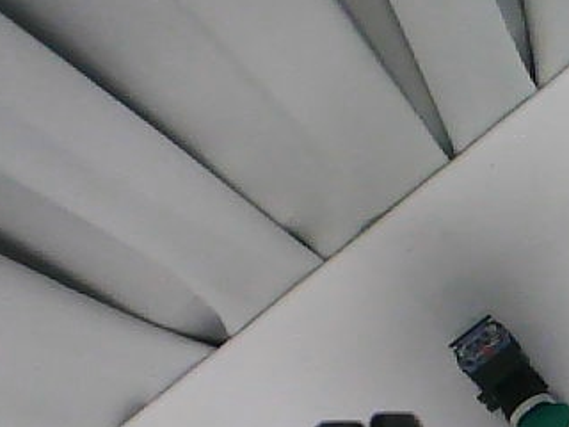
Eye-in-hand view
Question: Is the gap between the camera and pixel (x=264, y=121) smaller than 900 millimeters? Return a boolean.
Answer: True

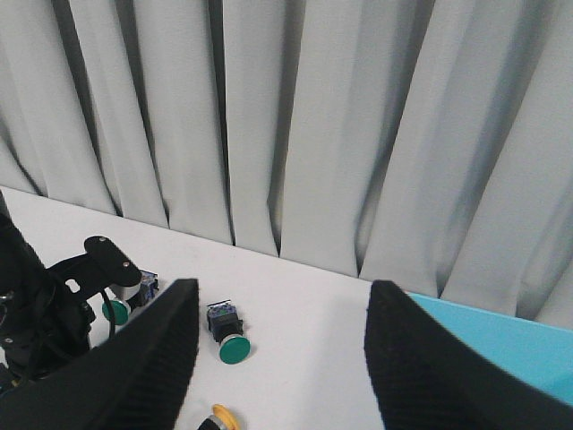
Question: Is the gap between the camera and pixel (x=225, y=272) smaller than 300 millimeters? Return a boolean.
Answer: False

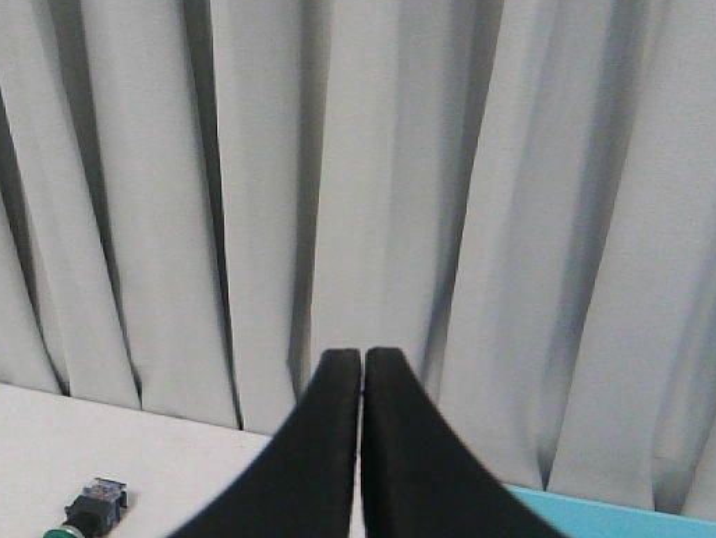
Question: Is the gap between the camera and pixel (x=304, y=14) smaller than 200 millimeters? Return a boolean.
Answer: False

